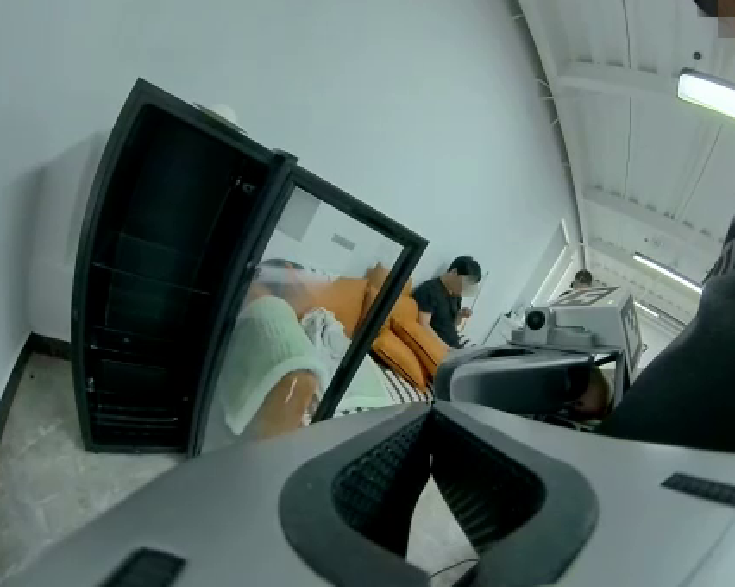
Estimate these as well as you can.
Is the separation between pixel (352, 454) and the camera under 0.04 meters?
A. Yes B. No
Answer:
B. No
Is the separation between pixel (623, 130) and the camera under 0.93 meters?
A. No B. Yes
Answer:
A. No
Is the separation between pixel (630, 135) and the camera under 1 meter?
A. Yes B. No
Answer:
B. No
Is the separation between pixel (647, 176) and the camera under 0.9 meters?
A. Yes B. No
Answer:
B. No
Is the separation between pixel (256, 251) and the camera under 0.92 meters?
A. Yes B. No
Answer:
A. Yes
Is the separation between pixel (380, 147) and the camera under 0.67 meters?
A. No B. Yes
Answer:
A. No
